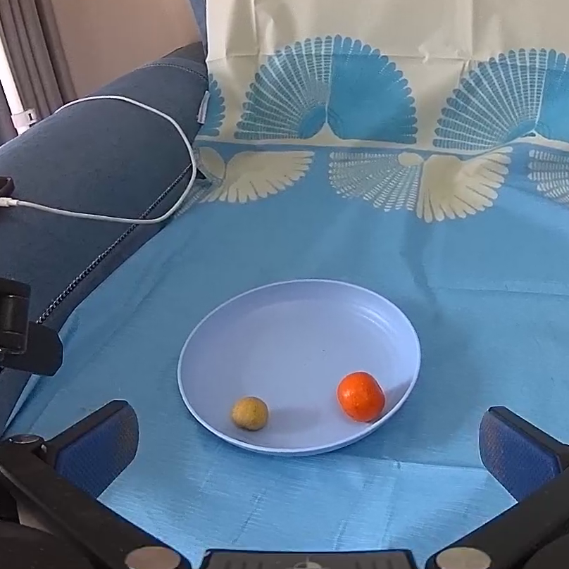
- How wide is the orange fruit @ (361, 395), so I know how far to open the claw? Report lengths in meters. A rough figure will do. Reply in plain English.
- In reality, the orange fruit @ (361, 395) is 0.03 m wide.
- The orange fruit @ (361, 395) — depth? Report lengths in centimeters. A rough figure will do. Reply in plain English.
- From the viewpoint of this photo, the orange fruit @ (361, 395) is 36 cm away.
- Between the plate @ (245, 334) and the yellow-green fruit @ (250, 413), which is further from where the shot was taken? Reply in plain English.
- Of the yellow-green fruit @ (250, 413) and the plate @ (245, 334), the more remote from the camera is the plate.
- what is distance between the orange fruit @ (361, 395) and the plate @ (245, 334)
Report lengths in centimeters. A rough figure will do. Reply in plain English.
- A string stretched from the orange fruit @ (361, 395) to the plate @ (245, 334) would measure 14 cm.
